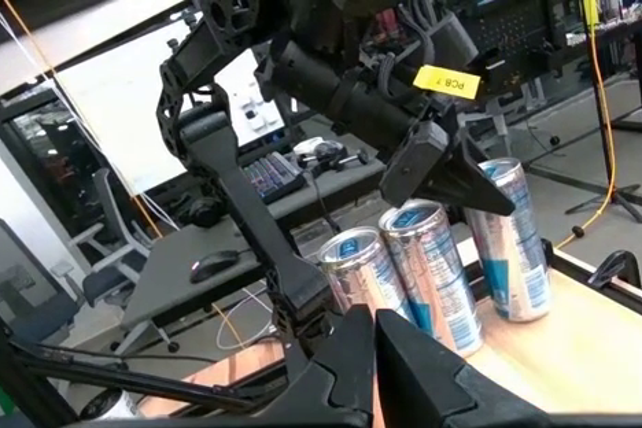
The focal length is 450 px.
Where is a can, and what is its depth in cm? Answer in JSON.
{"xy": [504, 233], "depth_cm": 35.6}
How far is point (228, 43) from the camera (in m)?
0.370
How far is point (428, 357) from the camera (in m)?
0.076
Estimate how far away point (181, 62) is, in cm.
47.1
